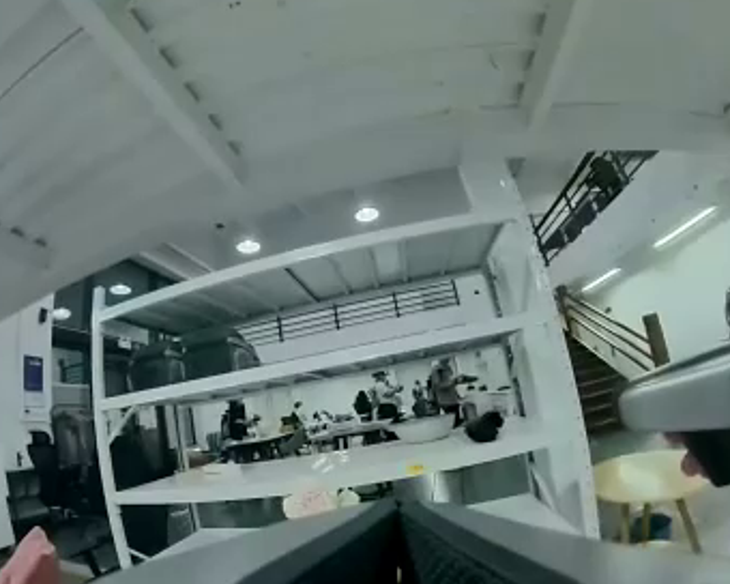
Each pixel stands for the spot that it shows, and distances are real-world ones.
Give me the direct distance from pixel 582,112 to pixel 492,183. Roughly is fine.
3 feet

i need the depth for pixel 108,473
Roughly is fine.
4 feet

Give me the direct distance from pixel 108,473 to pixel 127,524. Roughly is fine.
2 feet

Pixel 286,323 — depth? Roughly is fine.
26 feet

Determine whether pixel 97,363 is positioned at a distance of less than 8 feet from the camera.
yes

